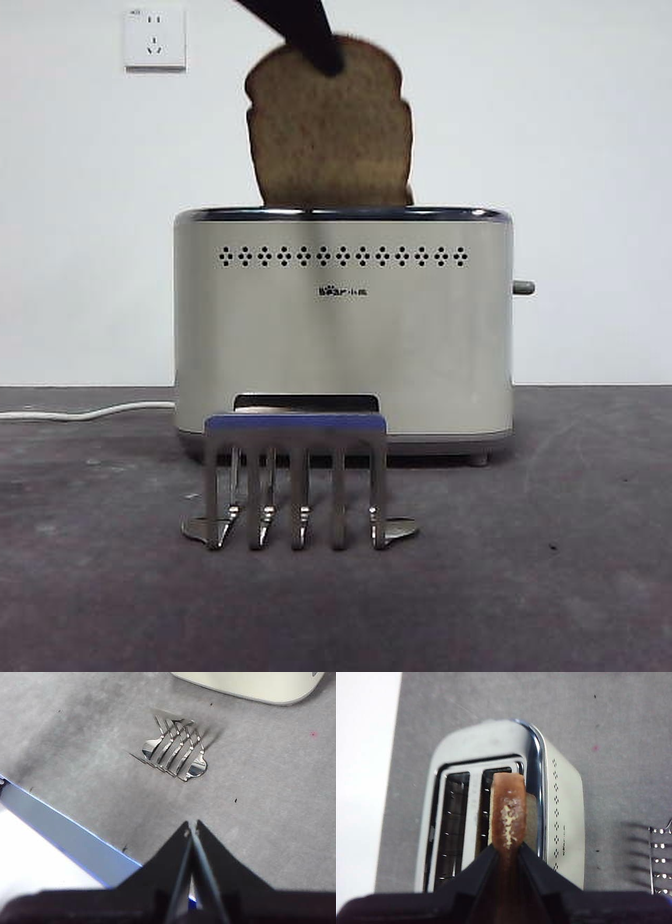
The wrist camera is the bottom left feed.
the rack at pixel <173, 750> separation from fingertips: 35 cm
